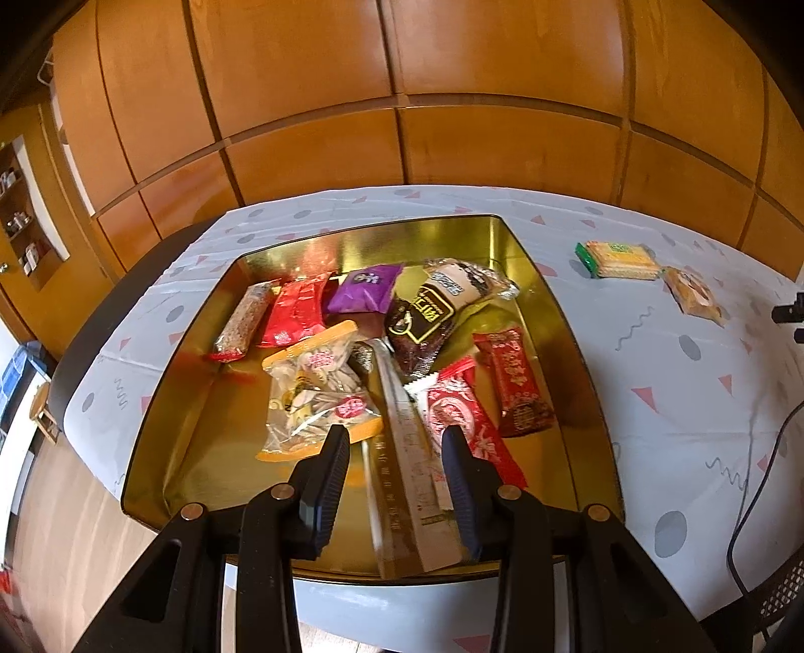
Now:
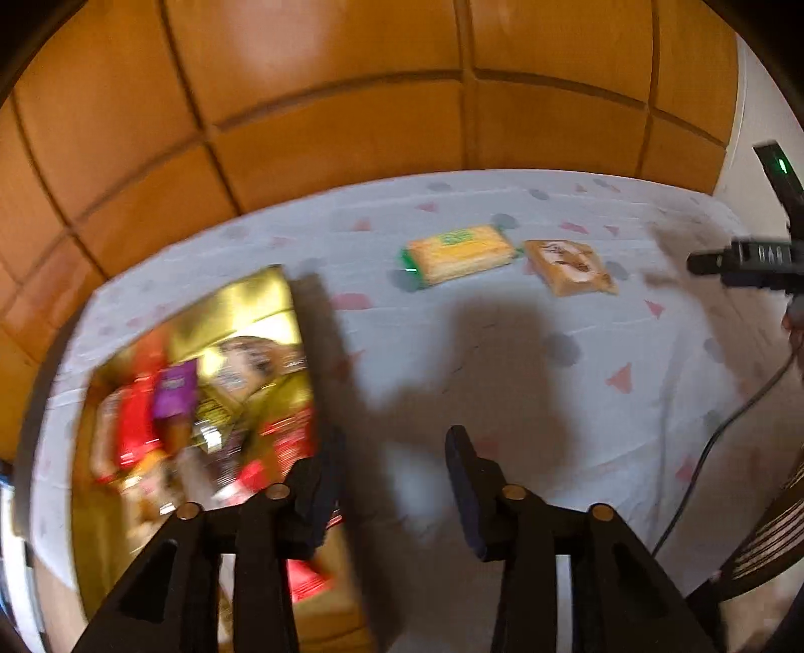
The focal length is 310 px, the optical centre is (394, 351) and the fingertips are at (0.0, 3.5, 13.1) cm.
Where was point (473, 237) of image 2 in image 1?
[631, 251]
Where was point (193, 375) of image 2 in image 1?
[392, 278]
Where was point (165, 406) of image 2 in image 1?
[347, 299]
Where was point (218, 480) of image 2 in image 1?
[407, 373]
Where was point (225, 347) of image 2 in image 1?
[432, 263]
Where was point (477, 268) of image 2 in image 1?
[634, 274]
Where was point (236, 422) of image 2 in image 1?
[441, 324]
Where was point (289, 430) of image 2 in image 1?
[501, 340]
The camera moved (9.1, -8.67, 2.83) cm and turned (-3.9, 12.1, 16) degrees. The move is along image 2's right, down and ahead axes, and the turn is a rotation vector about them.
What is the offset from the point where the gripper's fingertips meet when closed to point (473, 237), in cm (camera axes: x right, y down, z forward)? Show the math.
Match in image 1: (631, 251)
Lens distortion: too large to triangulate
Depth ≈ 26.8 cm
Right of the camera ≈ 7.3 cm
Down from the camera ≈ -10.5 cm
Offset = (right, down, depth) − fingertips = (7.3, -10.5, 26.8) − (0.0, 3.5, 13.1) = (7.3, -14.0, 13.7) cm
Between the fingers? no
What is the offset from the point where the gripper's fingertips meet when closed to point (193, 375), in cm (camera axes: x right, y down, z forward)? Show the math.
Match in image 1: (392, 278)
Lens distortion: too large to triangulate
Depth ≈ 21.2 cm
Right of the camera ≈ -16.2 cm
Down from the camera ≈ 2.0 cm
Offset = (right, down, depth) − fingertips = (-16.2, 2.0, 21.2) − (0.0, 3.5, 13.1) = (-16.2, -1.5, 8.1) cm
Between the fingers? no
